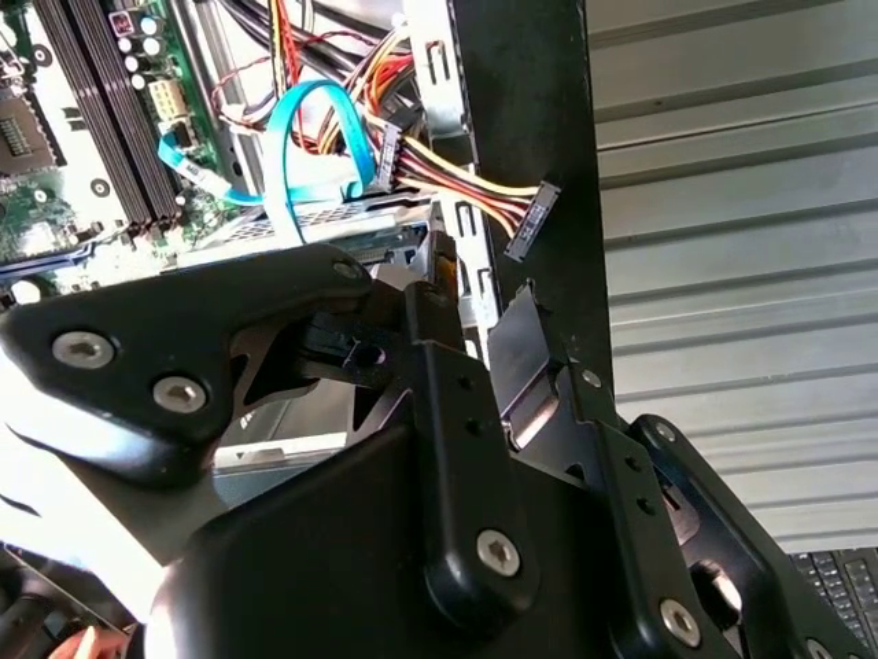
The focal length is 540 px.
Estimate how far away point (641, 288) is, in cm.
36.3
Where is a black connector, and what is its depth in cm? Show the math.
Pixel: (519, 246)
Edge pixels: (512, 259), (552, 185)
Size in pixels = √((552 - 512)² + (259 - 185)²) = 84 px
Real size ≈ 2.4 cm
Depth = focal length × real size / size in pixels = 540 × 2.4 / 84 = 15.4 cm
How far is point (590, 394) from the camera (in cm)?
11.9
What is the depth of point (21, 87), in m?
0.306
